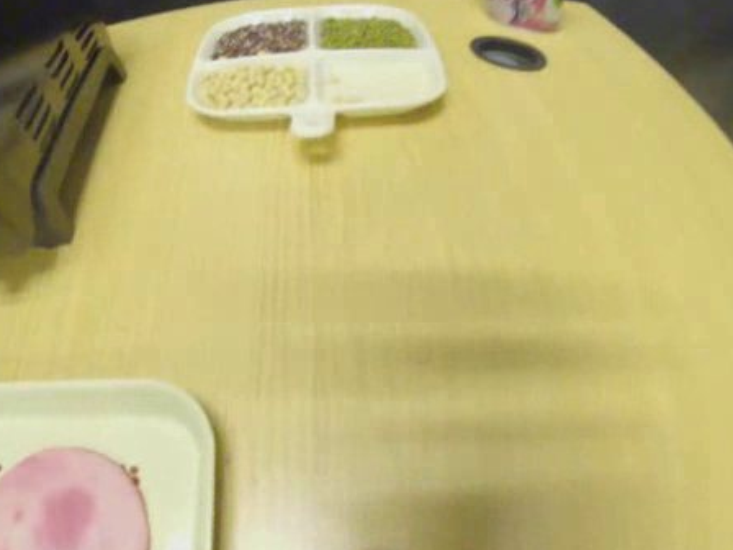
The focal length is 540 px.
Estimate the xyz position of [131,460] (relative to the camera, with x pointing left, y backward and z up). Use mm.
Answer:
(93, -184, -84)

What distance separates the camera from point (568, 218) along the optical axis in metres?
0.26

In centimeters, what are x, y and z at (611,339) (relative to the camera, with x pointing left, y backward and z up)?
(-11.2, -21.8, -2.6)

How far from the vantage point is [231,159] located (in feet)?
0.95

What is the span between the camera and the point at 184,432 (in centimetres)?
19.1

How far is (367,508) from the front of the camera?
175 mm

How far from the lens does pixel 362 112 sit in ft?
0.95

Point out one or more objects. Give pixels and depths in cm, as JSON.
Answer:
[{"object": "white square plate", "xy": [180, 428], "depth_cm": 19.2}]

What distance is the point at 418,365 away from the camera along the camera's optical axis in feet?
0.69

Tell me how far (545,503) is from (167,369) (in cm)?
16.9

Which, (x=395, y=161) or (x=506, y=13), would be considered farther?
(x=506, y=13)

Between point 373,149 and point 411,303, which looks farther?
point 373,149

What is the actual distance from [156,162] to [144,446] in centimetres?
19.3

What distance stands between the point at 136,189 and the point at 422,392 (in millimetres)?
203

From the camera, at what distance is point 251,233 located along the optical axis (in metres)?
0.25

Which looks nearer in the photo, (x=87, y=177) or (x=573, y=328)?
(x=573, y=328)

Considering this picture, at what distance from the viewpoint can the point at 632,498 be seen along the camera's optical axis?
0.578 ft

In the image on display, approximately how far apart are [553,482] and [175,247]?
21.1cm
